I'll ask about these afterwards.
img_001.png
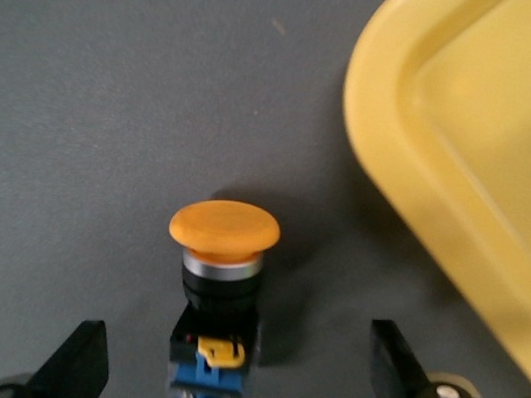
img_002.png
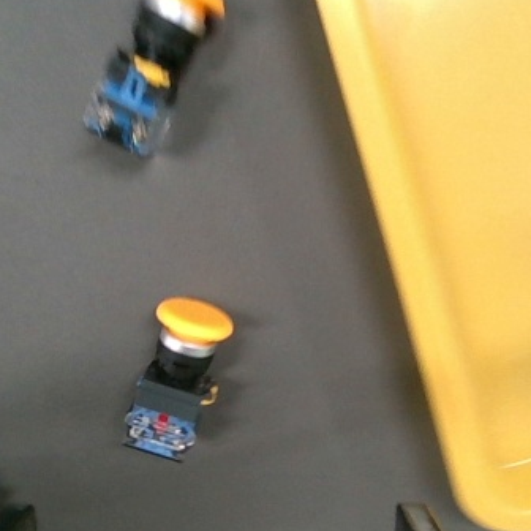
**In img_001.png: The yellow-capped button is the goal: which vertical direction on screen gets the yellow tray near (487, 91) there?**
Down

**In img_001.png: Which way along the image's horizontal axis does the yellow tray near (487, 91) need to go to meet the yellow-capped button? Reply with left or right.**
Left

